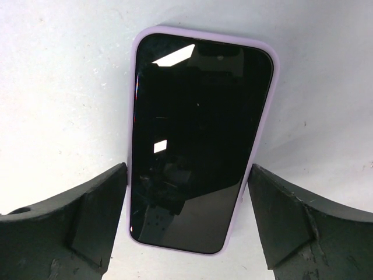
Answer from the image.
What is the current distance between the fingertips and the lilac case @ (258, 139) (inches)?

1.9

